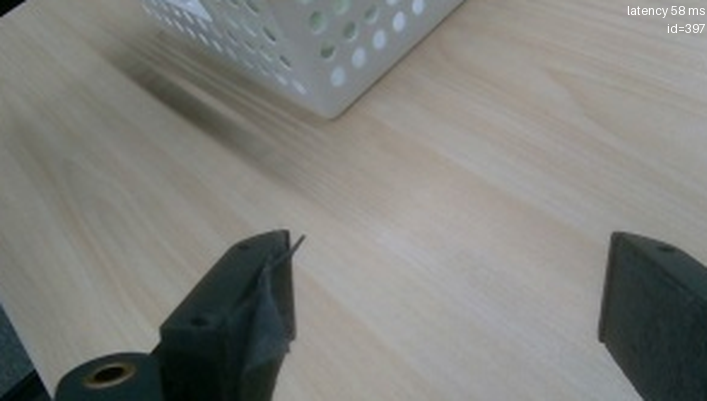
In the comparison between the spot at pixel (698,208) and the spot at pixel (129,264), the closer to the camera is the spot at pixel (698,208).
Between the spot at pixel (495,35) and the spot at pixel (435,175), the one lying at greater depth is the spot at pixel (495,35).
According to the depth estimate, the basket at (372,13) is 0.26 metres from the camera.
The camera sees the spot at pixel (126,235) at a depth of 0.27 metres.
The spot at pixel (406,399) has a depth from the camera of 0.18 metres.
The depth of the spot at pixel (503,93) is 0.25 metres.
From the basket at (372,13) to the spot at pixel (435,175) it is 0.09 metres.
